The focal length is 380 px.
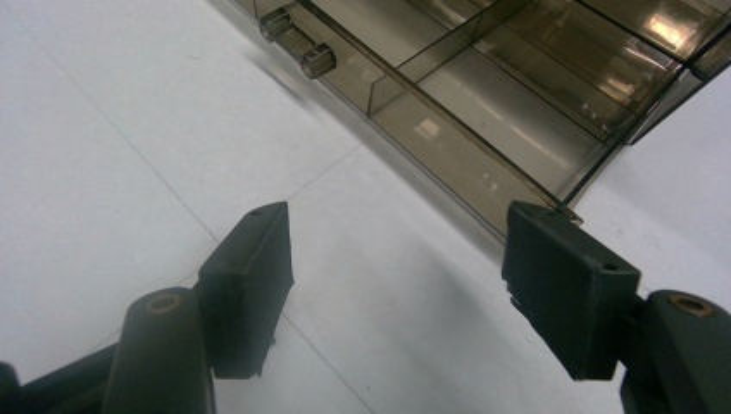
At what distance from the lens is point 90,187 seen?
123mm

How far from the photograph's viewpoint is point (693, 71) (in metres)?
0.125

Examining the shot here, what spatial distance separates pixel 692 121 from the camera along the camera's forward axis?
170mm

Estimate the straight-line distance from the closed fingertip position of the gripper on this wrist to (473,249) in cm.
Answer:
3.4

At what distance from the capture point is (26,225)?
115mm

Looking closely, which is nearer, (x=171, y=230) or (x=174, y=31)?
(x=171, y=230)

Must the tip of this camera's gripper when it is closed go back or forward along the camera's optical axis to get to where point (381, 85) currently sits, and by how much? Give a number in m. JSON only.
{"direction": "forward", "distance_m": 0.024}

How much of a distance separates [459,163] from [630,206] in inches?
2.71

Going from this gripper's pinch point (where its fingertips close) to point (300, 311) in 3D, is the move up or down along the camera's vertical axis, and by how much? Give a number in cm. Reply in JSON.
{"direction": "down", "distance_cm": 2.5}

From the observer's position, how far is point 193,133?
13.7 cm

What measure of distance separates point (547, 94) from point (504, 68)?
2.2 centimetres

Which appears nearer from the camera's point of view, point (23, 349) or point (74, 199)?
point (23, 349)

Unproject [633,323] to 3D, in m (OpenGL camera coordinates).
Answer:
(0.045, -0.020, -0.062)

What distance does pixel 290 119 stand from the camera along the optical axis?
145 millimetres

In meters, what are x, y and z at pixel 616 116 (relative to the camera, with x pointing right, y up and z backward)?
(0.110, 0.039, -0.163)

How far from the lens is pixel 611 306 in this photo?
0.210ft

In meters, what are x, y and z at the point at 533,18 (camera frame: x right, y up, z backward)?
(0.084, 0.094, -0.186)

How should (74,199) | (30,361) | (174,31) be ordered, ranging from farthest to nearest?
(174,31)
(74,199)
(30,361)

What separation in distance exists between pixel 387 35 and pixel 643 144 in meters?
0.122

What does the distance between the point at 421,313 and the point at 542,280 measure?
47mm

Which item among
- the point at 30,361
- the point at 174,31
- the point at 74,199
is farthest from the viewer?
the point at 174,31

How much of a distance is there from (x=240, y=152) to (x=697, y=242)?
0.174 metres

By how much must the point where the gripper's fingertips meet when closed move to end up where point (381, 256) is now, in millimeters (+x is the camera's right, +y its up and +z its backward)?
(-3, -10, -11)

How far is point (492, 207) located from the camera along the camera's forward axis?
0.136 metres

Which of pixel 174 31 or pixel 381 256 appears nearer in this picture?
pixel 381 256

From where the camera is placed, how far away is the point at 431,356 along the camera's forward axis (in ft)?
0.365

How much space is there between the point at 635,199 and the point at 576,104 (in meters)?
0.048
